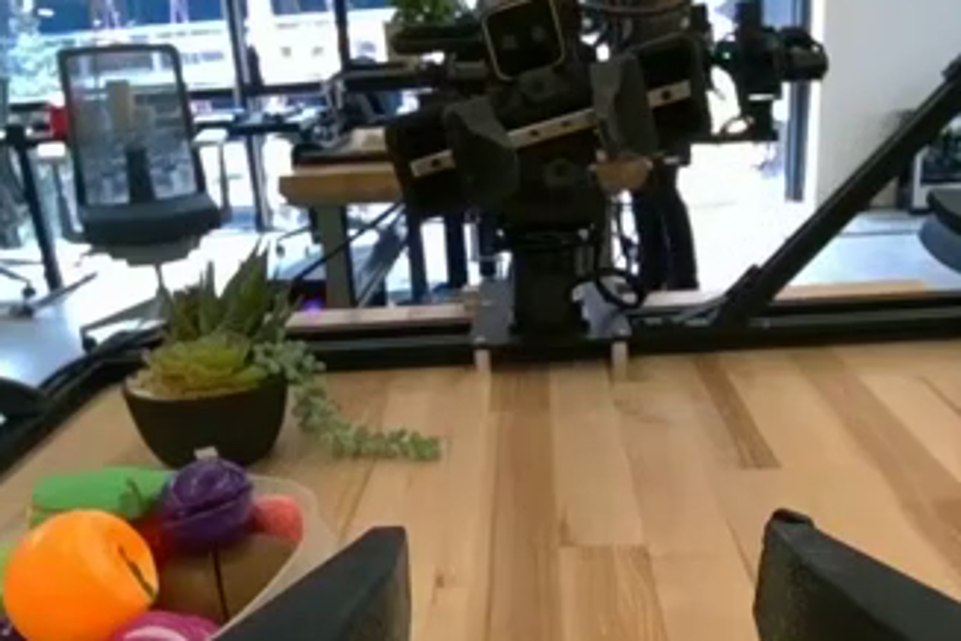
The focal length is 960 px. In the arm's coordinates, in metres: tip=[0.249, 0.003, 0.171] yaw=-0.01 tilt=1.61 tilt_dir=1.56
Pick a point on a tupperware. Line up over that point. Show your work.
Tupperware: pixel (69, 630)
Where the gripper would land: below the picture
Error right in the picture ≈ -0.168 m
Error up in the picture ≈ 0.198 m
Picture right, in the arm's axes = (cos(yaw), sin(yaw)) = (cos(-0.01), sin(-0.01)) = (1.000, -0.010)
Picture up, in the arm's axes = (-sin(yaw), cos(yaw)) = (0.010, 1.000)
Move = error right * picture right + error up * picture up = -0.168 * (1.000, -0.010) + 0.198 * (0.010, 1.000) = (-0.166, 0.200) m
New position = tip + move = (0.249, 0.003) + (-0.166, 0.200) = (0.083, 0.203) m
Length of the move = sqrt((-0.166)^2 + 0.200^2) = 0.260 m
Already lined up (within 0.02 m)? 0.260 >= 0.02, so no
